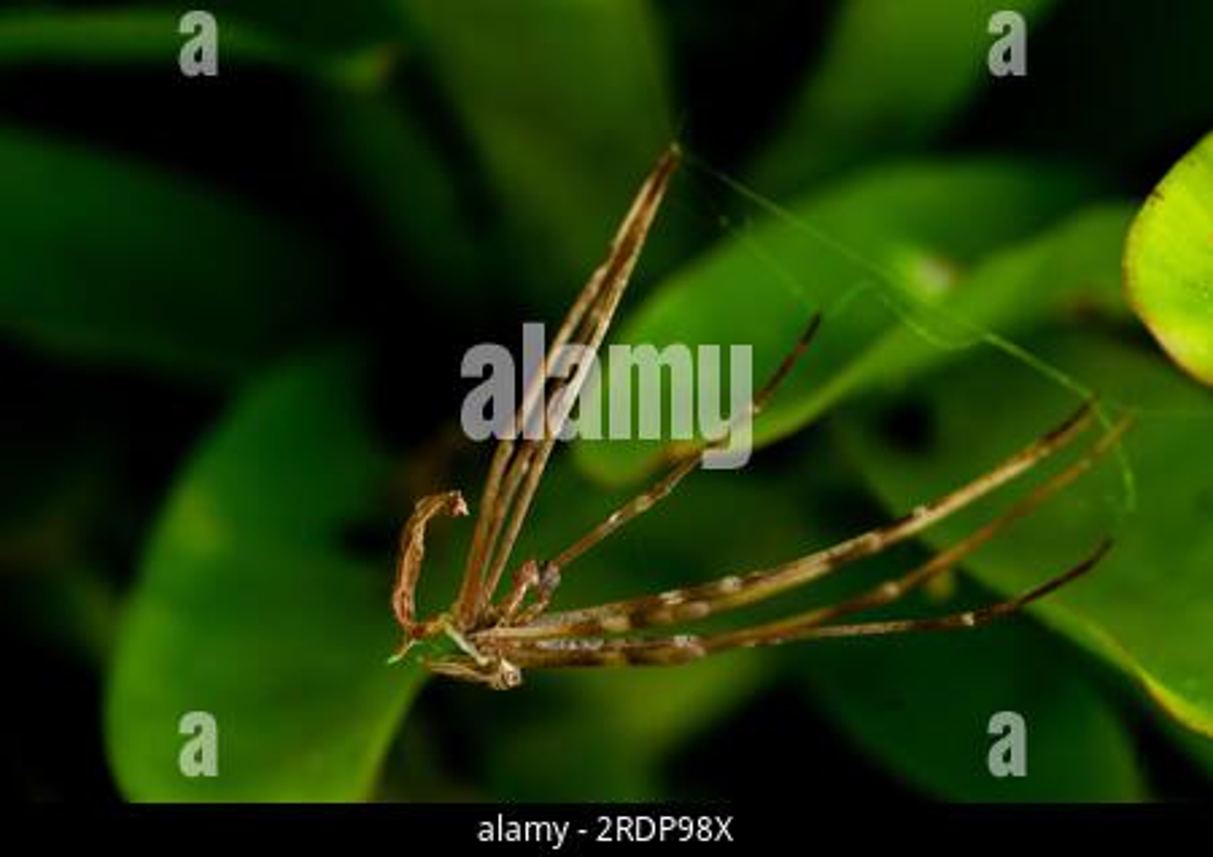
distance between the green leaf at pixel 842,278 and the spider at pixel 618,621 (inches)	2
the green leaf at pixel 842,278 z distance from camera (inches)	9
